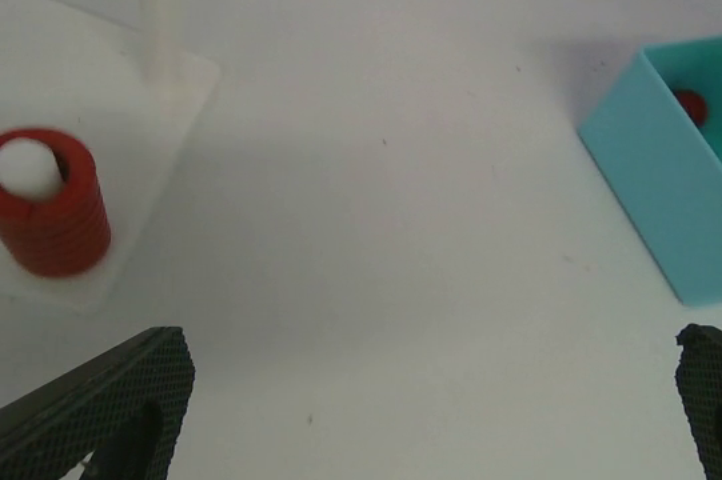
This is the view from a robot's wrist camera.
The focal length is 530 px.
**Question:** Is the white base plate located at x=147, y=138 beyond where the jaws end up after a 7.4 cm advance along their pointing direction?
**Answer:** yes

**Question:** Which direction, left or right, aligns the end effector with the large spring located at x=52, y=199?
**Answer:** left

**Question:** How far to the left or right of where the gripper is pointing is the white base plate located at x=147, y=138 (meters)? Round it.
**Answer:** left by 0.12 m

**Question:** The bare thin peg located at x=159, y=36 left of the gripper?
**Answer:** yes

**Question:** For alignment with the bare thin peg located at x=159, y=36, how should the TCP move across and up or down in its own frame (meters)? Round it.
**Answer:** left by 0.11 m, then up by 0.03 m

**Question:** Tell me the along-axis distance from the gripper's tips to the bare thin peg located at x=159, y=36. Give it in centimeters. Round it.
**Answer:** 15 cm

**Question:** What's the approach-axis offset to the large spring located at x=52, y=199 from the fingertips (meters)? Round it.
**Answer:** 0.06 m

